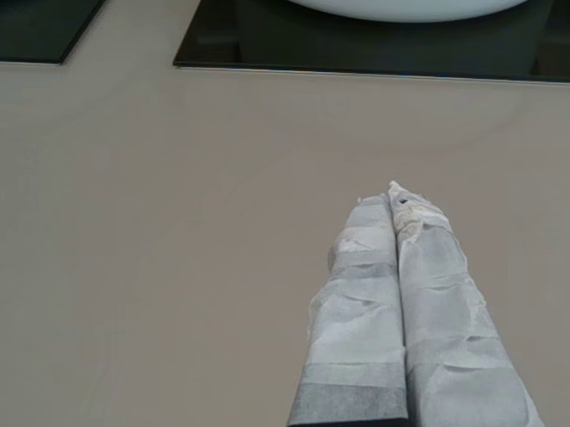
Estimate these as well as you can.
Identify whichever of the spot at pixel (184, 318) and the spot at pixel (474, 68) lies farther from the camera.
spot at pixel (474, 68)
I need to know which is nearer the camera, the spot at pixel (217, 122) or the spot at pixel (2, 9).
spot at pixel (217, 122)
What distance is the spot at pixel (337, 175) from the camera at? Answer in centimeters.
31.5
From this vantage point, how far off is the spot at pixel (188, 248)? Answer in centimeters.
29.1
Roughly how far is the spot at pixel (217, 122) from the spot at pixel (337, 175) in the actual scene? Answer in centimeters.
9.1
